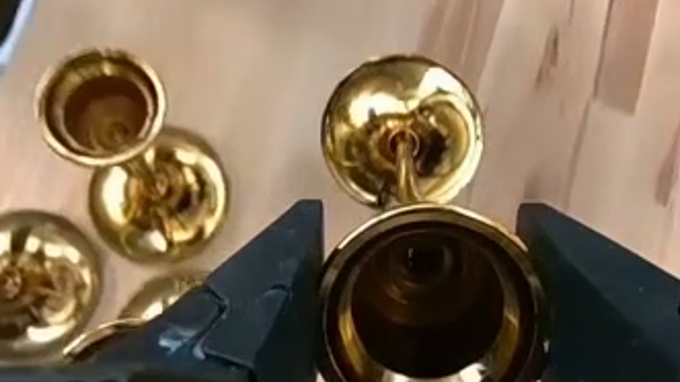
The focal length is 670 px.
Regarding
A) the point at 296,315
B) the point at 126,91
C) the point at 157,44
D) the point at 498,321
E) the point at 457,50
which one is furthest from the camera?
the point at 457,50

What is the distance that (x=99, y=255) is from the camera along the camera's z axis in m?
0.323

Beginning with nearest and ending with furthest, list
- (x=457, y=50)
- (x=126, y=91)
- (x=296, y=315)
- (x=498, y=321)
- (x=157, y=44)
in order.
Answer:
(x=296, y=315)
(x=498, y=321)
(x=126, y=91)
(x=157, y=44)
(x=457, y=50)

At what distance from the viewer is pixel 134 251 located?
32.4cm

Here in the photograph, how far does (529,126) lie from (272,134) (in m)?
0.262

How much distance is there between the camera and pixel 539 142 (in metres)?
0.527

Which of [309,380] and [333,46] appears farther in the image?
[333,46]

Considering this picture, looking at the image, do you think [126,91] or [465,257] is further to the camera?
[126,91]

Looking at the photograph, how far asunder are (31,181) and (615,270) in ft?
0.999

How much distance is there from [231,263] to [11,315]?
26.4 centimetres

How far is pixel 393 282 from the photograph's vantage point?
0.348 ft

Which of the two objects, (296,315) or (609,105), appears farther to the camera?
(609,105)

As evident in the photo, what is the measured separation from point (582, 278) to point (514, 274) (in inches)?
0.62

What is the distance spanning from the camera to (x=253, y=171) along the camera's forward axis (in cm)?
34.1

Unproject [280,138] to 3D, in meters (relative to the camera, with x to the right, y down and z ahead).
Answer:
(-0.031, -0.028, 0.346)

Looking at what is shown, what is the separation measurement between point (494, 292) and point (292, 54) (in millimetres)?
275

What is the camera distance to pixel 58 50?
1.111 feet

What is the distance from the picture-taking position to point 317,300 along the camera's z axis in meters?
0.089

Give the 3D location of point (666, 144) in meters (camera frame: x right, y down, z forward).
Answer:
(0.273, -0.039, 0.545)

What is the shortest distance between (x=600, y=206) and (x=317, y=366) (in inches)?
18.98

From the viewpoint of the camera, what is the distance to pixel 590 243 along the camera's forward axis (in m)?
0.089

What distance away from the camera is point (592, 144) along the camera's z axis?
1.752ft

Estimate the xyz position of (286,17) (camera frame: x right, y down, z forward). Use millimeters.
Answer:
(-29, -95, 358)
